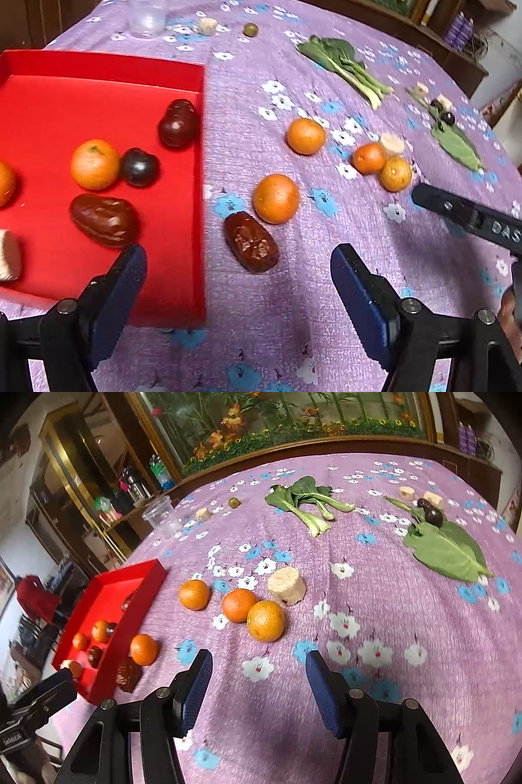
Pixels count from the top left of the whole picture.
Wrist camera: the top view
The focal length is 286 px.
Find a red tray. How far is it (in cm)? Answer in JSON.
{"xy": [101, 61], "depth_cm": 25.1}
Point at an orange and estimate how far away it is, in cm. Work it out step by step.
Location: (276, 198)
Edge pixels: (258, 183), (294, 215)
Size in the image = sqrt((294 - 258)^2 + (215 - 183)^2) = 48 px
Physical size ≈ 3.4 cm
Distance from the camera = focal length * physical size / size in the image = 286 * 3.4 / 48 = 20.3 cm
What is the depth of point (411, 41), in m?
1.27
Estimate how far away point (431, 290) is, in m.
0.19
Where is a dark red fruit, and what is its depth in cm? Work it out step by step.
Location: (178, 125)
Edge pixels: (157, 125), (198, 125)
Size in the image = 198 - 157 = 41 px
Physical size ≈ 3.3 cm
Distance from the camera = focal length * physical size / size in the image = 286 * 3.3 / 41 = 23.0 cm
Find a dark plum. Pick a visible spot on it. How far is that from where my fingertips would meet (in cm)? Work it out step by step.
Where the fingertips would meet: at (239, 244), depth ≈ 13.1 cm
Dark plum: at (139, 167), depth ≈ 19.0 cm
Forward = object depth - fingertip depth = 19.0 - 13.1 = 5.9 cm
Right of the fingertips ≈ -6.9 cm
Down from the fingertips ≈ -3.6 cm
Total distance = sqrt(forward^2 + right^2 + down^2) = sqrt(5.9^2 + (-6.9)^2 + (-3.6)^2) = 9.8 cm
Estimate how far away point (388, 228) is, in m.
0.23
